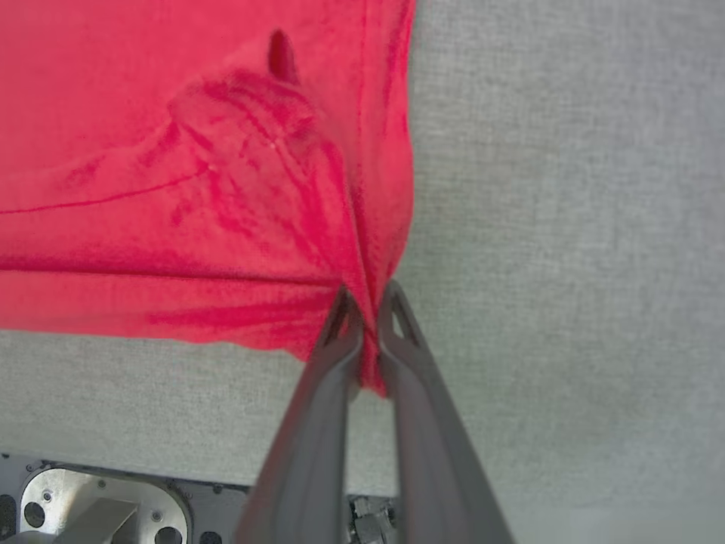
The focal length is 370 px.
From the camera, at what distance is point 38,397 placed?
0.488 ft

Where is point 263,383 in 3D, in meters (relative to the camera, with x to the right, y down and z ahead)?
(-0.039, 0.043, 0.144)

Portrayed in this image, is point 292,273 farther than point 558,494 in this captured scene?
No

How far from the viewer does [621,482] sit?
151 millimetres

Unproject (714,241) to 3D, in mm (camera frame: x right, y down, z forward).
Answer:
(132, -11, 133)

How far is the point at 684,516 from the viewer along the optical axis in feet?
0.502

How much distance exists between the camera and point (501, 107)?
127 mm

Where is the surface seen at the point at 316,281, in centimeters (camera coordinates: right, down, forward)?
(-1.6, 0.3, 12.6)

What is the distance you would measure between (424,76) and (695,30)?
102 millimetres

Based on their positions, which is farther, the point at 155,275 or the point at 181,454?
the point at 181,454

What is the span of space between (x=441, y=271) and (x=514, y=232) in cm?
3.0

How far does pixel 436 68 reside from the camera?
12.5 centimetres

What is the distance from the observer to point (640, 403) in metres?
0.144

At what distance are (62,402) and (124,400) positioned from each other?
0.090 ft

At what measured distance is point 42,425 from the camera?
15.3 cm

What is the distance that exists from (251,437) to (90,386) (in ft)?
0.223

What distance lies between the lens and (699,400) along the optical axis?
14.3cm

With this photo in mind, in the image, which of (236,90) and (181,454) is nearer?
(236,90)

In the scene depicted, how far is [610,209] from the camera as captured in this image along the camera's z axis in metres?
0.132

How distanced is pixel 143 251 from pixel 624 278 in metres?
0.175

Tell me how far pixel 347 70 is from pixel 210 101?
45 millimetres
